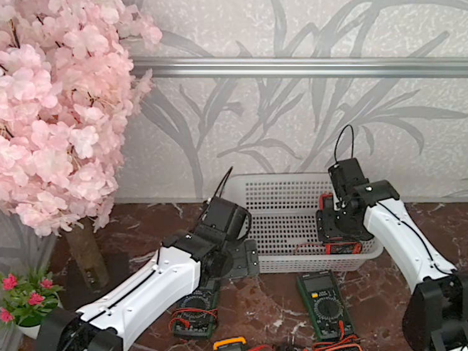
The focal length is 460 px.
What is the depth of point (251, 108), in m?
1.066
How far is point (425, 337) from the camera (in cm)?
68.5
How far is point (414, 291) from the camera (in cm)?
67.8
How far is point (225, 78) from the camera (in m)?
1.009
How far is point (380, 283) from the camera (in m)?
1.073
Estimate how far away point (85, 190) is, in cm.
69.1
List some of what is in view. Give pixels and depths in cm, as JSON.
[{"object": "pink cherry blossom tree", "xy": [19, 88], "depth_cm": 53.3}]
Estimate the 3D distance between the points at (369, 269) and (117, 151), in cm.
63.8
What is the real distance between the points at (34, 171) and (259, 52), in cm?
54.7
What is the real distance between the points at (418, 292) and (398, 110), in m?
0.560
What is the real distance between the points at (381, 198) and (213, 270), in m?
0.336
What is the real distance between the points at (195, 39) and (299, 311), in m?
0.614
